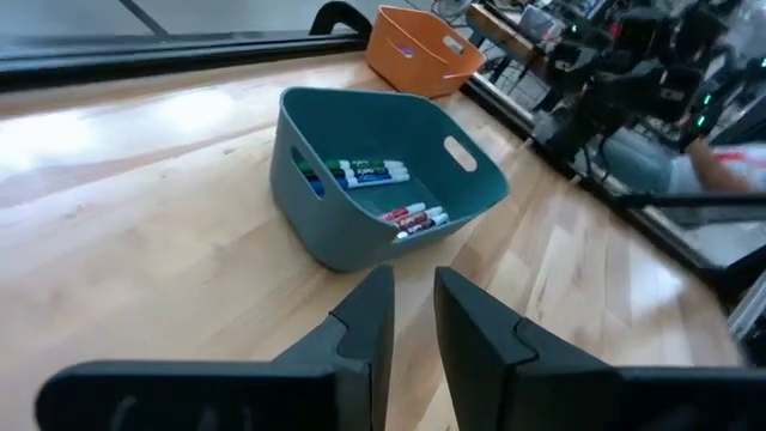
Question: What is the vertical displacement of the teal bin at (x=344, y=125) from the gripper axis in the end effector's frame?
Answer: 0.013 metres up

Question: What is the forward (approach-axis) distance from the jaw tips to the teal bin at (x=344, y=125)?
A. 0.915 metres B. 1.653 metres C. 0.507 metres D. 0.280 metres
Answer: D. 0.280 metres

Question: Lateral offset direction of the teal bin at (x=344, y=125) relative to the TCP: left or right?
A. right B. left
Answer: B. left

